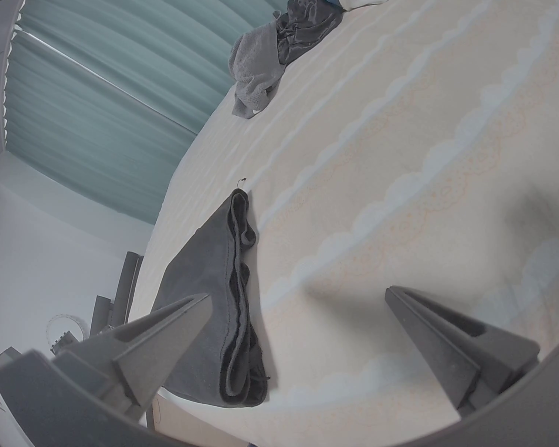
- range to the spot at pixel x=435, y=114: 8.7 centimeters
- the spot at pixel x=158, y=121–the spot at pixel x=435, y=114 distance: 191.6 centimeters
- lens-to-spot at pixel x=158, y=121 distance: 137.7 centimeters
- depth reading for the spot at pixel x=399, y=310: 7.4 centimeters
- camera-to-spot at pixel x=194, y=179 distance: 57.8 centimeters
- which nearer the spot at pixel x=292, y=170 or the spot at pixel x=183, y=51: The spot at pixel x=292, y=170
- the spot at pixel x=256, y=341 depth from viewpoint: 14.1 centimeters
